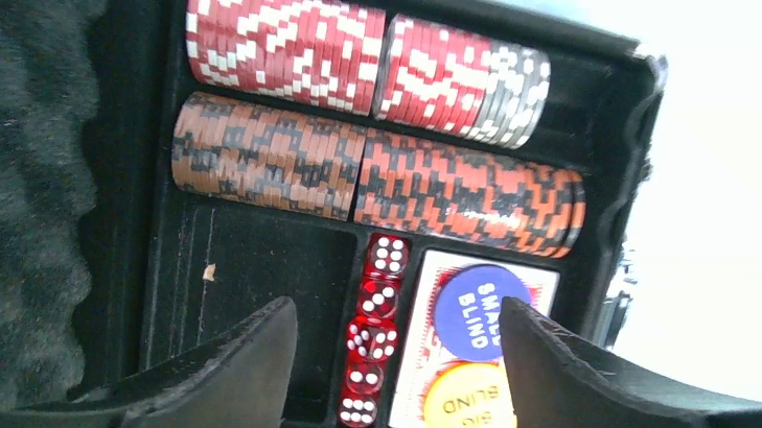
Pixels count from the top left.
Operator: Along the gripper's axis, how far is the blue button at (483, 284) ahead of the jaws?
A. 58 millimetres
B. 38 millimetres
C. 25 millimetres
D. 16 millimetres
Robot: B
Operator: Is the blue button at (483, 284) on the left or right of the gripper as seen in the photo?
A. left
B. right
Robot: B
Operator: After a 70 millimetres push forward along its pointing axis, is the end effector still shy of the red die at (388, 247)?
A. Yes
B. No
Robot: B
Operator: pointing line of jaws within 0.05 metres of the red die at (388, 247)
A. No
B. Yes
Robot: B
